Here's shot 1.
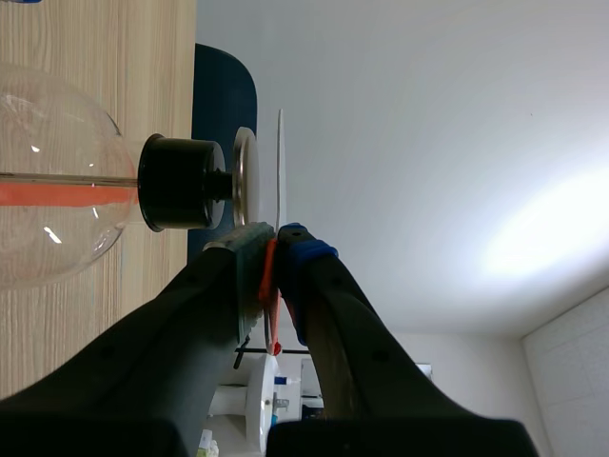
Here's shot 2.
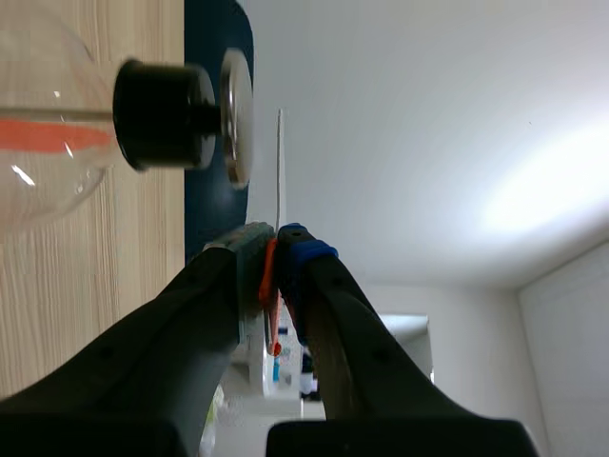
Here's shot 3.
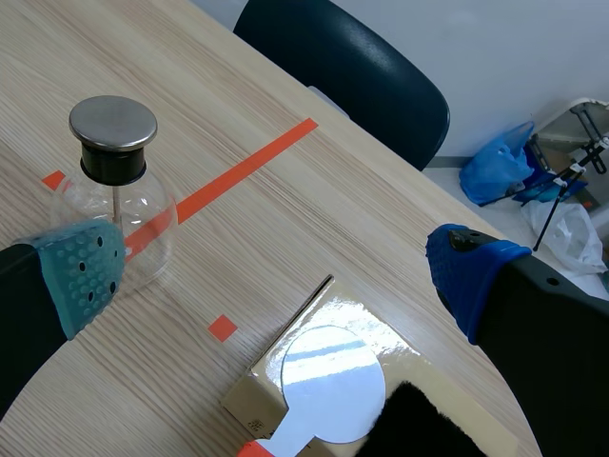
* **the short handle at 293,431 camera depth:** 0.2 m
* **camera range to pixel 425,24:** 1.1 m
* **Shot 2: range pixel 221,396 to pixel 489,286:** 1.9 m
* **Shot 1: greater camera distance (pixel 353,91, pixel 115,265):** pixel 353,91
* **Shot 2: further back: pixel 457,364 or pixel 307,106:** pixel 457,364
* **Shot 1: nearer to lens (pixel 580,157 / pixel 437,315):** pixel 580,157
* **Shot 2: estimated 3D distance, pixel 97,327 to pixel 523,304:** 2.8 m
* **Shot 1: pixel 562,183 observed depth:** 1.3 m
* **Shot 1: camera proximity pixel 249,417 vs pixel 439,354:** pixel 249,417
